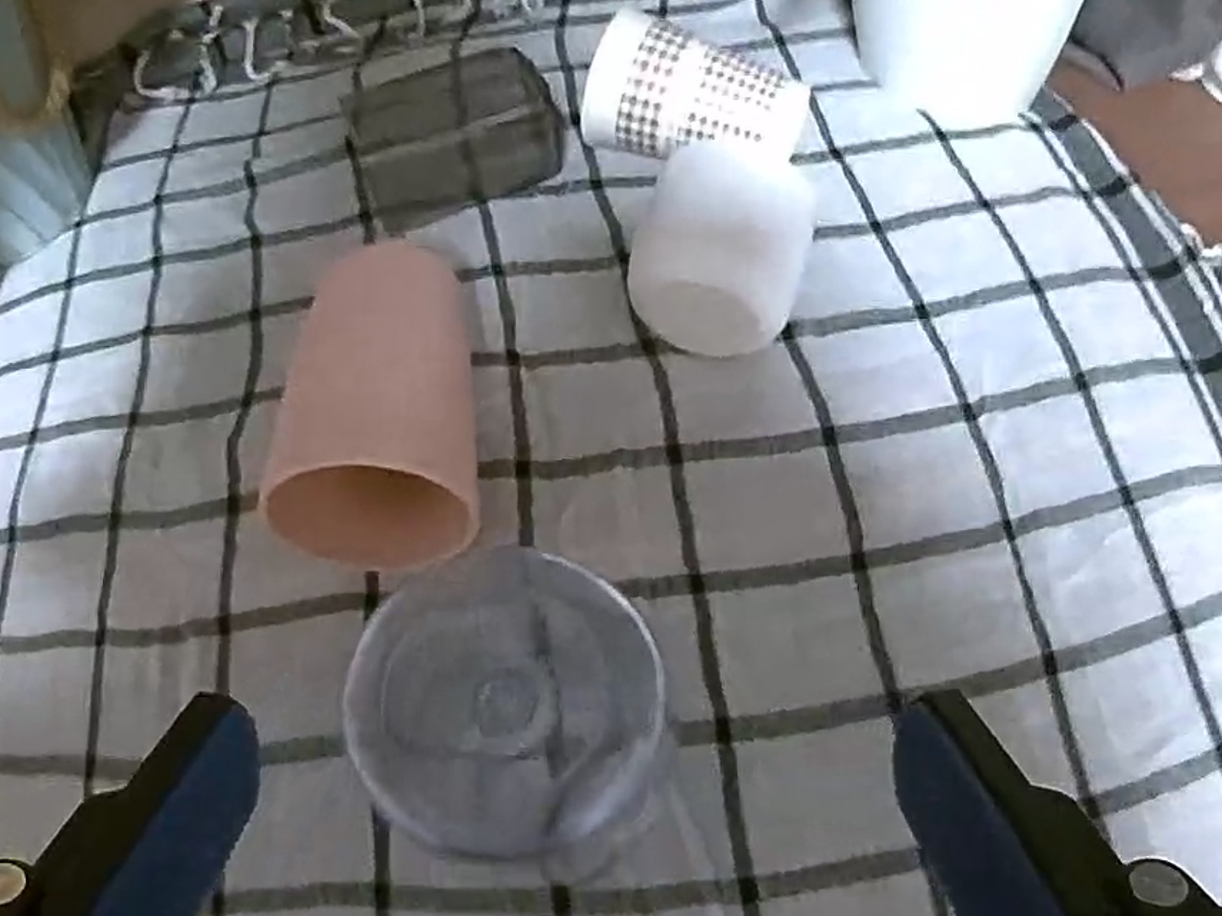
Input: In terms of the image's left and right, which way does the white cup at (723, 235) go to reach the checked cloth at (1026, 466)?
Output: Right.
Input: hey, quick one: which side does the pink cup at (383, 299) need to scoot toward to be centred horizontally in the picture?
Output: Right.
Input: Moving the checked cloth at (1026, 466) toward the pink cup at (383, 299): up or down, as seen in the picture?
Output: Up.
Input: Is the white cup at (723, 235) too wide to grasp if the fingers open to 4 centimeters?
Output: Yep.
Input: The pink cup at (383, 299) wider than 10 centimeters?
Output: Nope.
